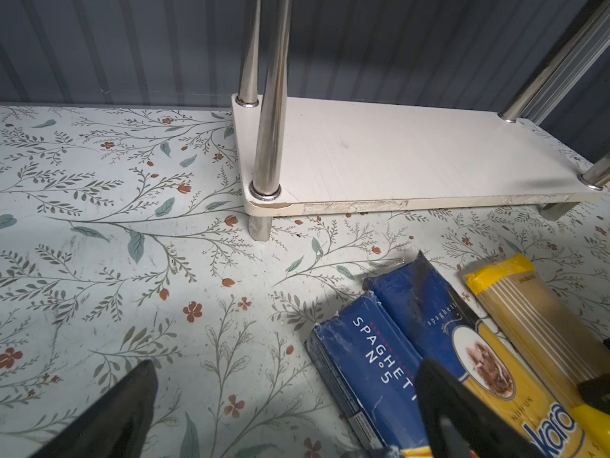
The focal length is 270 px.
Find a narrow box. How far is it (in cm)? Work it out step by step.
Location: (365, 366)
Edge pixels: (338, 406), (421, 356)
Span in the image = sqrt((421 - 338)^2 + (406 - 356)^2) = 97 px
Actual span: about 7.4 cm
Distance = focal length * actual span / span in the image = 270 * 7.4 / 97 = 20.6 cm
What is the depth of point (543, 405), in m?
0.210
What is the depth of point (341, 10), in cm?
43.3
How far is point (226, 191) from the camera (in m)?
0.334
